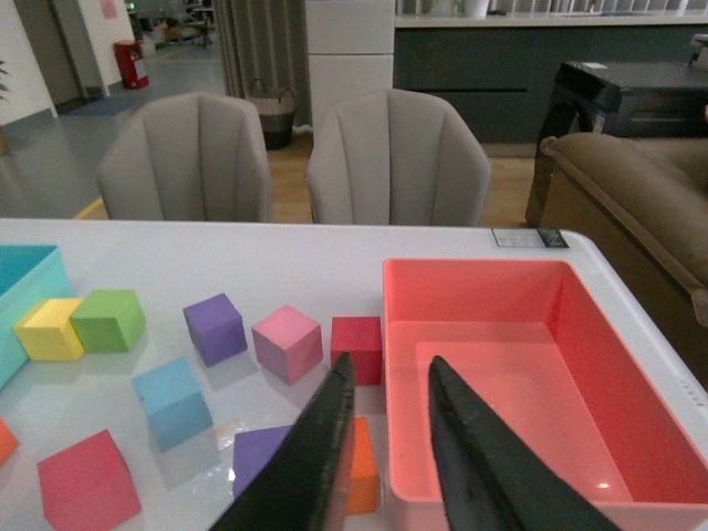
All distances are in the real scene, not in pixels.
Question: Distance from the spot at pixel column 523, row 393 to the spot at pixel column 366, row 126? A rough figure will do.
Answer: The distance is about 77cm.

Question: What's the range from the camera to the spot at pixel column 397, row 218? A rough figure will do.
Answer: That's 119cm.

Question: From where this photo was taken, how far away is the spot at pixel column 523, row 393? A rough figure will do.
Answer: Looks like 53cm.

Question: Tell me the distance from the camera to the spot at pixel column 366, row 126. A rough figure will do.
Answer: I'd estimate 108cm.

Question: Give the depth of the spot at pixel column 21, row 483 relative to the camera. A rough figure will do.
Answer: Close to 44cm.

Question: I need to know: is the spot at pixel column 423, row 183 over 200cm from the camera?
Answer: No.

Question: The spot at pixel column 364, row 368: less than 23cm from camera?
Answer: No.

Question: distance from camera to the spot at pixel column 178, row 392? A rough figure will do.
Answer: About 46cm from the camera.

